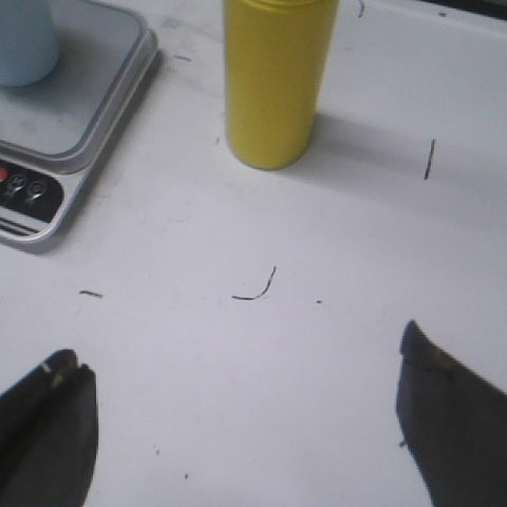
Where in 3D space is the bottle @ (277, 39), relative to the camera? Use the camera axes x right, y down, z forward and give the answer in mm. (23, -105, 271)
What are the components, in mm, of the vector that starts at the fingertips and ends at the cup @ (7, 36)? Use camera axes x right, y down, z forward. (-137, -154, 196)
